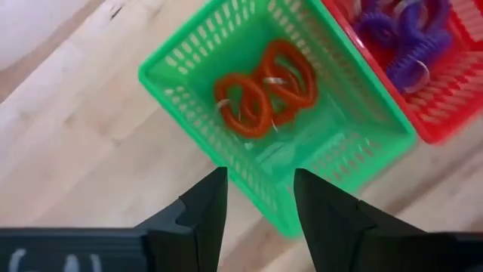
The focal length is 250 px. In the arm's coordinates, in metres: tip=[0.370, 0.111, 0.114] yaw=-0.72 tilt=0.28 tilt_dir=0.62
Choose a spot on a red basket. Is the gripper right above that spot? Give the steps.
Red basket: at (445, 113)
Spot straight below the gripper: (248, 152)
Gap right in the image ≈ 0.139 m
Gap up in the image ≈ 0.031 m
Image right, in the arm's axes = (cos(yaw), sin(yaw)) = (cos(-0.72), sin(-0.72)) = (0.752, -0.659)
Image up, in the arm's axes = (-sin(yaw), cos(yaw)) = (0.659, 0.752)
Move = gap right × image right + gap up × image up = 0.139 × (0.752, -0.659) + 0.031 × (0.659, 0.752) = (0.125, -0.068) m
New position = tip + move = (0.370, 0.111) + (0.125, -0.068) = (0.495, 0.043) m
Distance to move = √(0.125² + (-0.068)²) = 0.142 m
Lined up (within 0.02 m)? 0.142 ≥ 0.02, so no
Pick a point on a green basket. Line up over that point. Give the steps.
Green basket: at (185, 94)
Spot straight below the gripper: (248, 152)
Gap right in the image ≈ -0.049 m
Gap up in the image ≈ 0.048 m
Image right, in the arm's axes = (cos(yaw), sin(yaw)) = (cos(-0.72), sin(-0.72)) = (0.752, -0.659)
Image up, in the arm's axes = (-sin(yaw), cos(yaw)) = (0.659, 0.752)
Move = gap right × image right + gap up × image up = -0.049 × (0.752, -0.659) + 0.048 × (0.659, 0.752) = (-0.005, 0.068) m
New position = tip + move = (0.370, 0.111) + (-0.005, 0.068) = (0.365, 0.179) m
Distance to move = √((-0.005)² + 0.068²) = 0.068 m
Lined up to begin with (within 0.02 m)? 0.068 ≥ 0.02, so no
